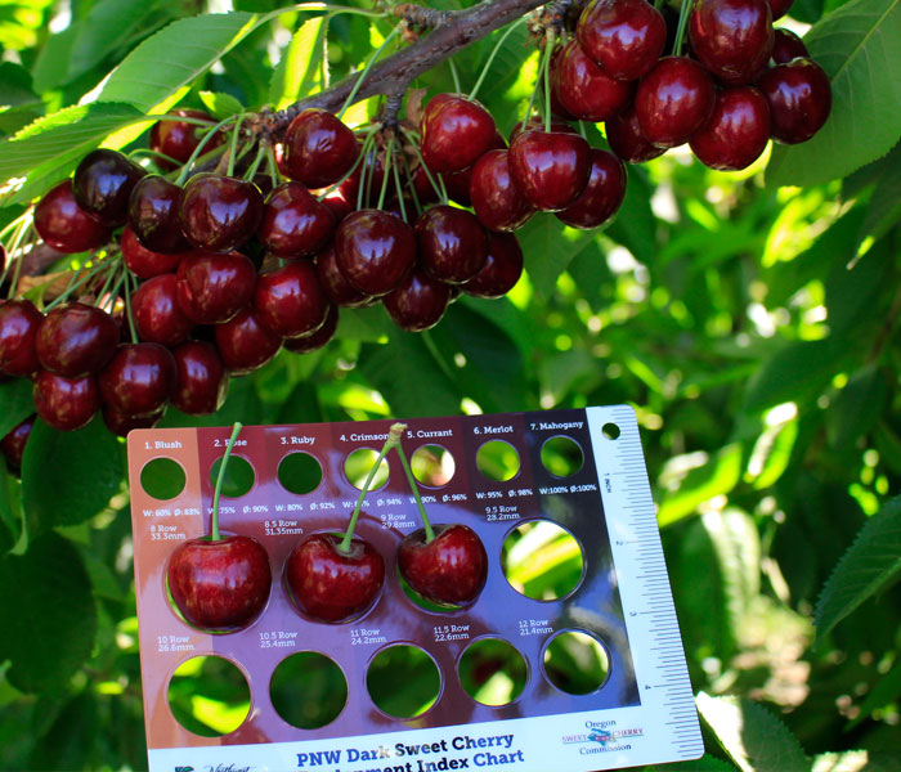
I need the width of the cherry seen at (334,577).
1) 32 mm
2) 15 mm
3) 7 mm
1
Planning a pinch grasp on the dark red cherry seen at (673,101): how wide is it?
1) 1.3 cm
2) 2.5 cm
2
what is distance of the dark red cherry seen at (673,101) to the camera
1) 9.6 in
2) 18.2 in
2
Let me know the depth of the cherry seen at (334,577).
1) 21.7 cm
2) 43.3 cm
2
